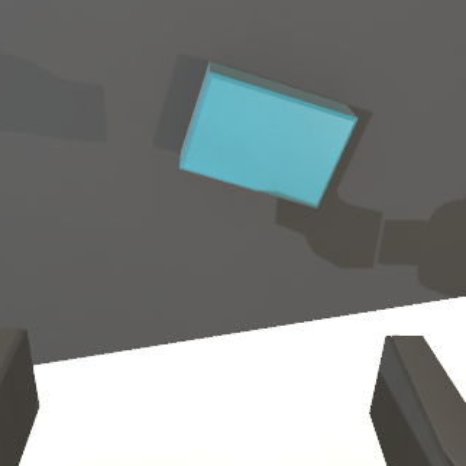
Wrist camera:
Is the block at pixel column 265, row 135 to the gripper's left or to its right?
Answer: The block at pixel column 265, row 135 is positioned to the gripper's right.
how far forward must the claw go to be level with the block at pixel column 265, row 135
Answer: Looking down the gripper's axis, the fingertips are behind the block at pixel column 265, row 135 by 113 mm.
